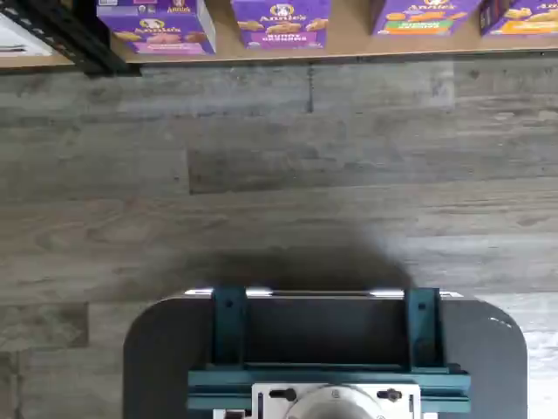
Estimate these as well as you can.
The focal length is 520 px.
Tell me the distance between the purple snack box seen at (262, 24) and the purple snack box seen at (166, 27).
I get 143 mm.

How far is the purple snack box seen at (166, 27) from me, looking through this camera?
About 767 mm.

